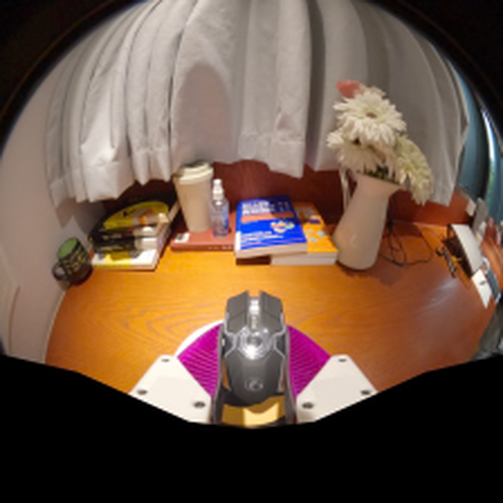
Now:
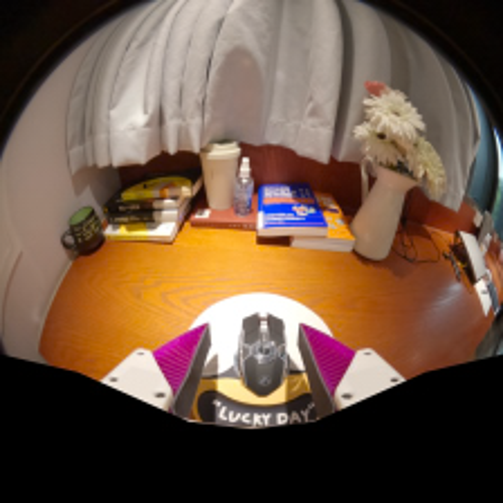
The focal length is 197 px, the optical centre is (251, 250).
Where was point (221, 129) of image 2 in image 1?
[190, 152]
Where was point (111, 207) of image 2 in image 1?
[95, 237]
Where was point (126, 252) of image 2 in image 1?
[113, 281]
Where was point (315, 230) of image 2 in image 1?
[294, 246]
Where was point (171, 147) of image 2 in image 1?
[142, 177]
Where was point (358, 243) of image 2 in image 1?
[341, 254]
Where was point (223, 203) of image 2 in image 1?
[201, 225]
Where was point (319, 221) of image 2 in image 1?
[298, 236]
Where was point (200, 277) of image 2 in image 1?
[182, 304]
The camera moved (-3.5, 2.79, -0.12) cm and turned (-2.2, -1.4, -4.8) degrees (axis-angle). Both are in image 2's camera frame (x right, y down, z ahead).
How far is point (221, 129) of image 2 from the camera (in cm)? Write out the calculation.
Match in image 1: (190, 152)
Lens distortion: too large to triangulate
Depth by eye ≈ 35.6 cm
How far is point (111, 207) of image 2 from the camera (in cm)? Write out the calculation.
Match in image 1: (95, 237)
Lens distortion: too large to triangulate
Depth by eye ≈ 41.8 cm
